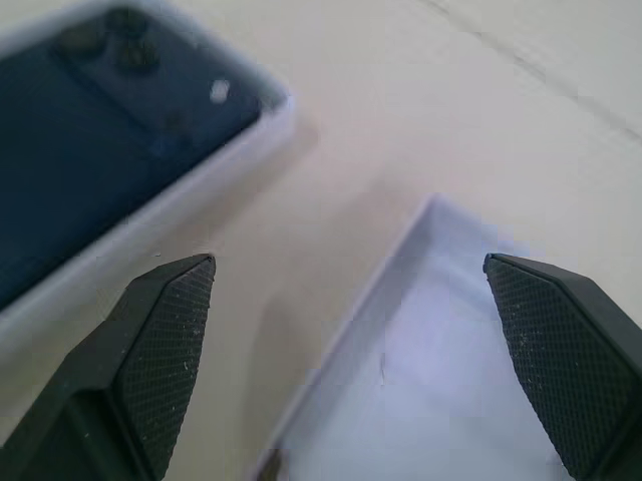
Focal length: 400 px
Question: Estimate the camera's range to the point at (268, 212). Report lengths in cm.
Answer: About 14.7 centimeters

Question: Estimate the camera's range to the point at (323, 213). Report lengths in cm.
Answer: About 15.0 centimeters

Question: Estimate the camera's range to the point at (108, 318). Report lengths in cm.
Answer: About 6.6 centimeters

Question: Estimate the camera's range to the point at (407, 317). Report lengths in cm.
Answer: About 13.4 centimeters

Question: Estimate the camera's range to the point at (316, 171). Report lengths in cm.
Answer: About 15.9 centimeters

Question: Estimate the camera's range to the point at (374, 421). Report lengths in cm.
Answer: About 11.8 centimeters

